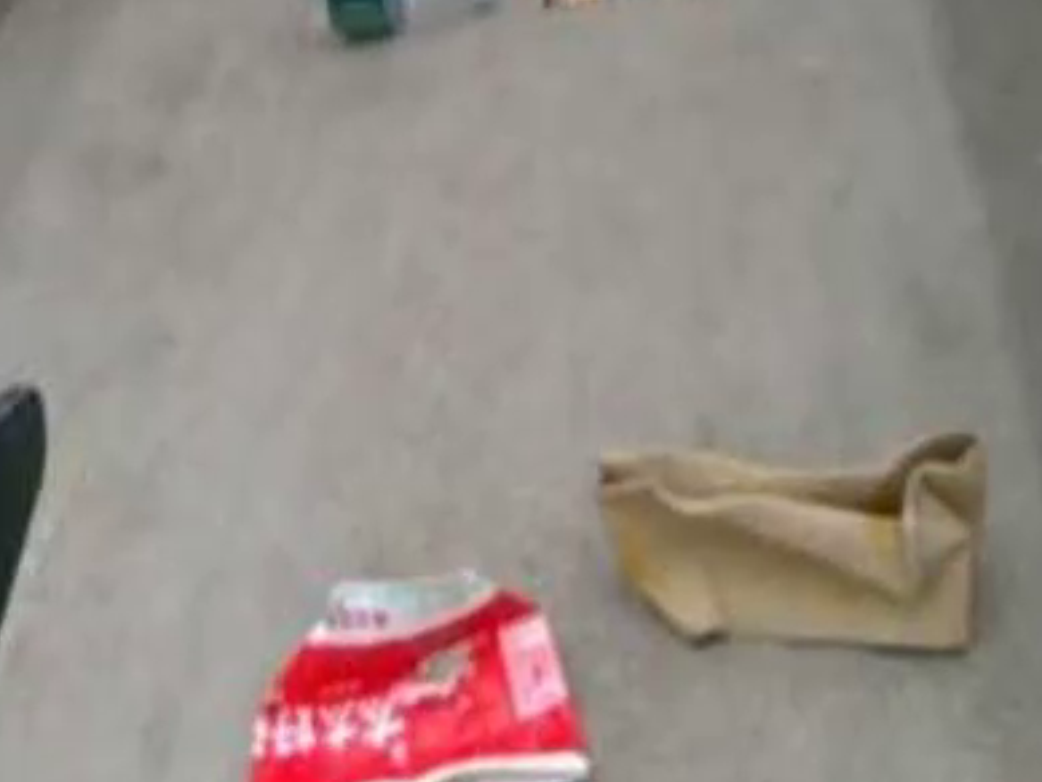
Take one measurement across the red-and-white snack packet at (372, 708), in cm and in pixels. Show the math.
Physical span ≈ 15.2 cm
Edge pixels: (252, 741), (557, 658)
Span in pixels = √((557 - 252)² + (741 - 658)²) = 316 px
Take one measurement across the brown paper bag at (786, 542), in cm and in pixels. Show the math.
Physical span ≈ 16.9 cm
Edge pixels: (614, 542), (979, 542)
Span in pixels = 979 - 614 = 365 px
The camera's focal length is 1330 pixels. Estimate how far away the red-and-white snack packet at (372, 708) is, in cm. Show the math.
Depth = focal length · physical span / span in pixels = 1330 · 15.2 / 316 = 64.0 cm
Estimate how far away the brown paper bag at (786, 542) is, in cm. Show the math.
Depth = focal length · physical span / span in pixels = 1330 · 16.9 / 365 = 61.6 cm
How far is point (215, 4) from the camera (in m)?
1.320
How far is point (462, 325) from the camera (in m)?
0.867
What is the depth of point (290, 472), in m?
0.810
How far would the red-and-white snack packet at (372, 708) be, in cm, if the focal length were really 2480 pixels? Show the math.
Depth = focal length · physical span / span in pixels = 2480 · 15.2 / 316 = 119.3 cm
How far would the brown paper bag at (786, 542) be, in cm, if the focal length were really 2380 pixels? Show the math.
Depth = focal length · physical span / span in pixels = 2380 · 16.9 / 365 = 110.2 cm
